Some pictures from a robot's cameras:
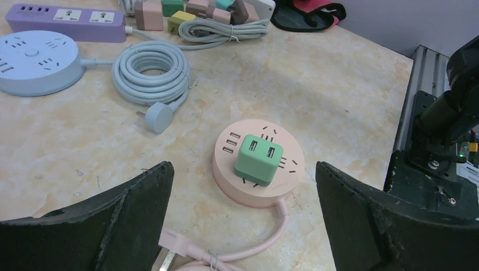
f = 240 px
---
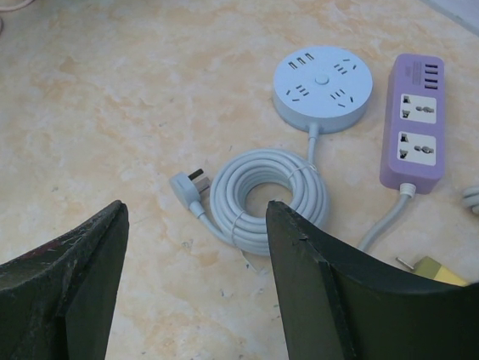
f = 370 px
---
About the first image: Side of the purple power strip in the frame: left.
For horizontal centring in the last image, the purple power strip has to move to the left.
